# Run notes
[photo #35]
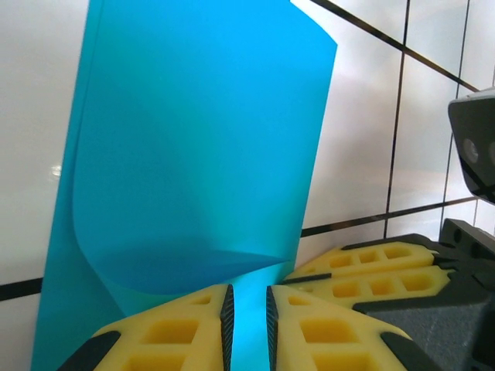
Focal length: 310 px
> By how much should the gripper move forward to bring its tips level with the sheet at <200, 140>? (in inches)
That'd be 1.1 inches.
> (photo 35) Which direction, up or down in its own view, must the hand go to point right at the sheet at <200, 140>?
Nudge it up.
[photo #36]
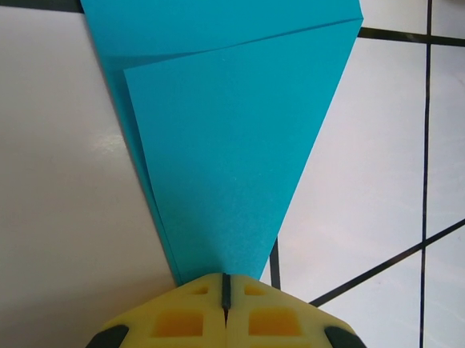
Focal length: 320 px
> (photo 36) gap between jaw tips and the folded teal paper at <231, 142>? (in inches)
The folded teal paper at <231, 142> is 1.7 inches away.
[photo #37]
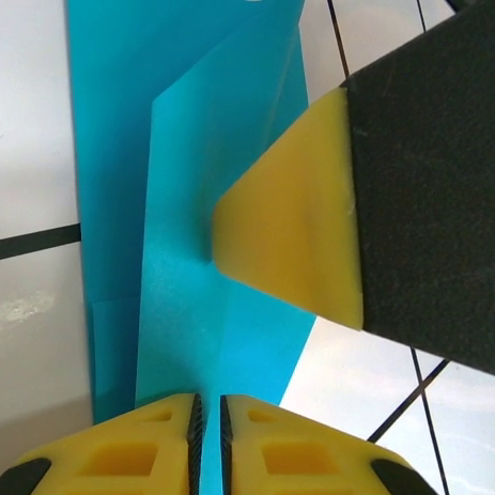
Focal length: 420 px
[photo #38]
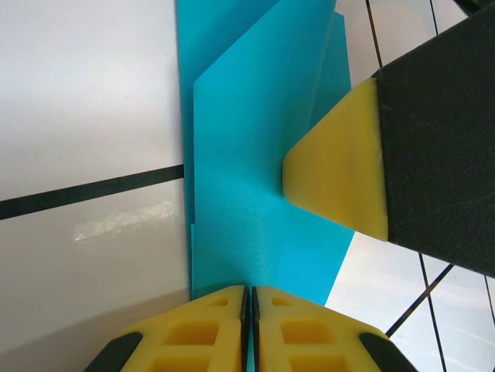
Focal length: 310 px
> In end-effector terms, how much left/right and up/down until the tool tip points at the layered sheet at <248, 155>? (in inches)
Move the gripper 0.0 inches to the left and 1.4 inches up.
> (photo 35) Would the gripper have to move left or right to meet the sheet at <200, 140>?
Left!
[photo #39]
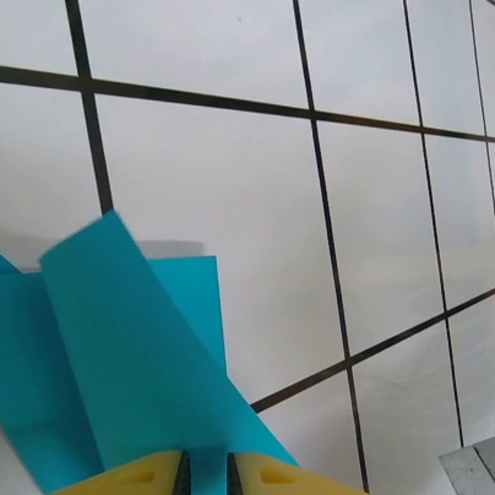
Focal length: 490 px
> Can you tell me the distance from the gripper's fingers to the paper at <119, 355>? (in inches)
I'd put it at 1.3 inches.
